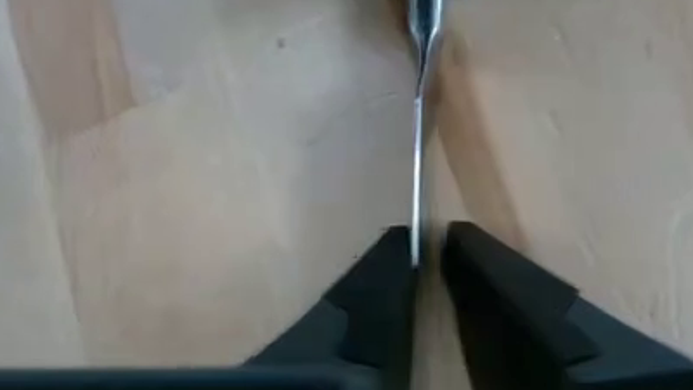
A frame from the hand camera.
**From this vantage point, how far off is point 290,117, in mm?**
103 millimetres

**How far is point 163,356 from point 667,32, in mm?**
106 millimetres

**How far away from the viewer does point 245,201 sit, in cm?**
10.5 centimetres

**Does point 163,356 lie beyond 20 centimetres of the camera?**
no

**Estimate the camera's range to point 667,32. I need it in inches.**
3.4 inches

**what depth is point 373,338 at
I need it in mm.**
64 millimetres

